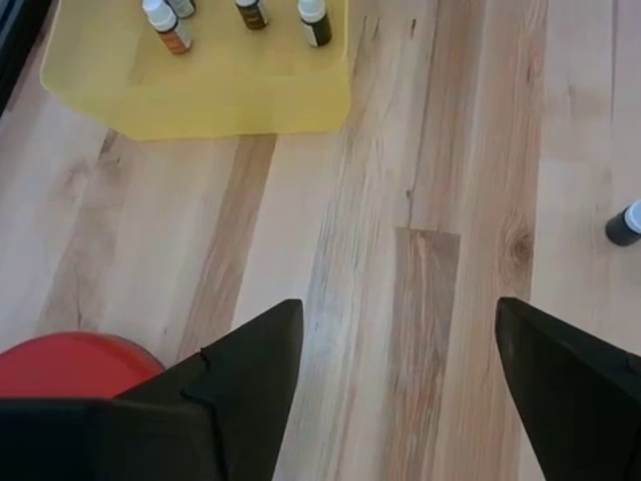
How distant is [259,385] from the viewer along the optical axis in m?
0.077

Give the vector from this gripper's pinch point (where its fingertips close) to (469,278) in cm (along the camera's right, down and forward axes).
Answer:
(6.7, 0.2, 14.1)

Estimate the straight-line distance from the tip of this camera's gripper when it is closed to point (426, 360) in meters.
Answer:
0.147

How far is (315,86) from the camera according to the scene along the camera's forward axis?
0.248 m

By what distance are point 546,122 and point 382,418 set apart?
0.694ft

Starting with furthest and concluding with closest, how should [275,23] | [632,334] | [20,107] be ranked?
1. [20,107]
2. [275,23]
3. [632,334]

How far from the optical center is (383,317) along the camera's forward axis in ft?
0.830

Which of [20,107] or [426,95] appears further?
[20,107]

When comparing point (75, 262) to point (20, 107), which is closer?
point (75, 262)

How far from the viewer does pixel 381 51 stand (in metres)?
0.309

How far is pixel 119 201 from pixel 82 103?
0.216ft

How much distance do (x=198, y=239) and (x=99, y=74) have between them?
160mm

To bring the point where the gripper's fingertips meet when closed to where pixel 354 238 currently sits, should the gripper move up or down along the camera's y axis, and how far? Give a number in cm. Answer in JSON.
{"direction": "up", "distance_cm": 2.1}

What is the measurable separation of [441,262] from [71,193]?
262 mm

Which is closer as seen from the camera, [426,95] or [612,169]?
[612,169]

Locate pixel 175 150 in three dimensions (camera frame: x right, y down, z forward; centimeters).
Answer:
(-10.2, -6.4, 31.8)

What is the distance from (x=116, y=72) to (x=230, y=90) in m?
0.147

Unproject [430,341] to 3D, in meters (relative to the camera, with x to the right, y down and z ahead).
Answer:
(0.063, 0.058, 0.243)

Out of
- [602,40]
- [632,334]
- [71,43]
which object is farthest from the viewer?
[71,43]

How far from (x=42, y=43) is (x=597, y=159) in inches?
17.06

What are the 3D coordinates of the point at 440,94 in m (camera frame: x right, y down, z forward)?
(0.082, -0.100, 0.290)

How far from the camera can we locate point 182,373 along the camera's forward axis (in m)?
0.070

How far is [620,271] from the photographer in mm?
232

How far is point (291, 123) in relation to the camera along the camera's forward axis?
289 millimetres

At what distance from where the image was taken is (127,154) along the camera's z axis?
12.80 inches

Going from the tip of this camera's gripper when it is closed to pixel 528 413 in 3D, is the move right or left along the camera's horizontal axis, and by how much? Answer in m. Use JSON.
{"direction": "right", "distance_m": 0.022}

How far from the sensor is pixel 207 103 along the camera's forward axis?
27.0cm
